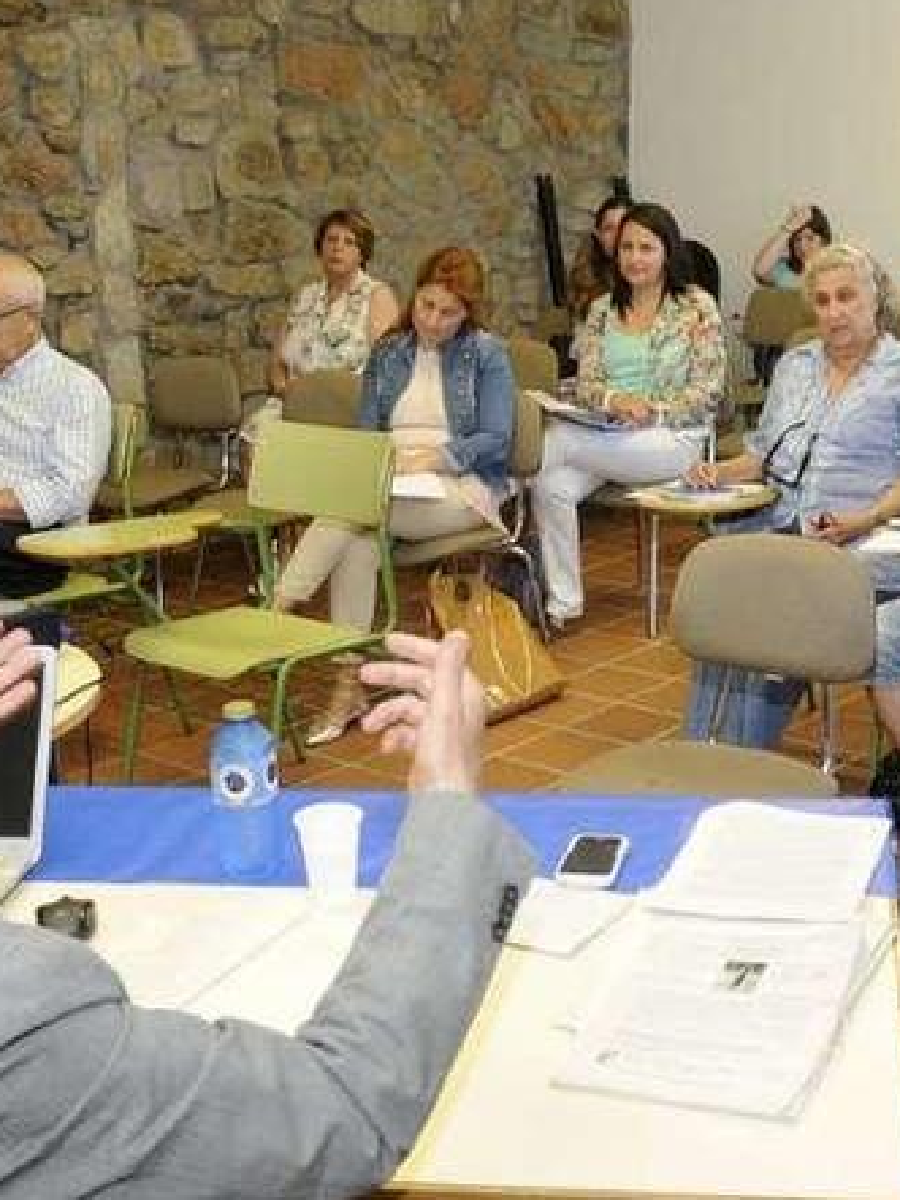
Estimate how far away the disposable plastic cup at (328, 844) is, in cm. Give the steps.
Opposite edges: (328, 800), (328, 898)
Physical size ≈ 10.3 cm
Apparent size = 898 − 800 = 98 px
Focal length ≈ 1750 px
Distance = focal length × physical size / apparent size = 1750 × 10.3 / 98 = 183.9 cm
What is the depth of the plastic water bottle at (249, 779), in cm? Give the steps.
Opposite edges: (229, 701), (241, 877)
Physical size ≈ 21.1 cm
Apparent size = √((241 − 229)² + (877 − 701)²) = 176 px
Distance = focal length × physical size / apparent size = 1750 × 21.1 / 176 = 209.8 cm
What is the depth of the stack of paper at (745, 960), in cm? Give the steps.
Opposite edges: (818, 807), (666, 1106)
Physical size ≈ 31.4 cm
Apparent size = √((818 − 666)² + (1106 − 807)²) = 335 px
Distance = focal length × physical size / apparent size = 1750 × 31.4 / 335 = 164.0 cm
